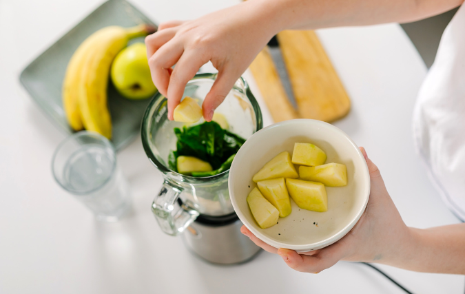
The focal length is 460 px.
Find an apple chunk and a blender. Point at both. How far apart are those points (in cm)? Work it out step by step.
Apple chunk: pixel (326, 174), depth: about 42.1 cm
Blender: pixel (200, 193), depth: about 49.4 cm
Offset in the image plane: about 12.4 cm
Depth offset = 49.4 - 42.1 = 7.3 cm
Total distance = sqrt(offset in the image plane^2 + depth offset^2) = sqrt(12.4^2 + 7.3^2) = 14.4 cm
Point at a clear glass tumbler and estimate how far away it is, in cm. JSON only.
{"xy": [92, 175], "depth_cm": 65.8}
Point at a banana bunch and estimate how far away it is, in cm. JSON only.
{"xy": [94, 77], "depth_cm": 68.2}
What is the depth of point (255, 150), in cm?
43.6
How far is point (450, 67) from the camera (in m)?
0.56
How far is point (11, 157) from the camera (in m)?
0.70
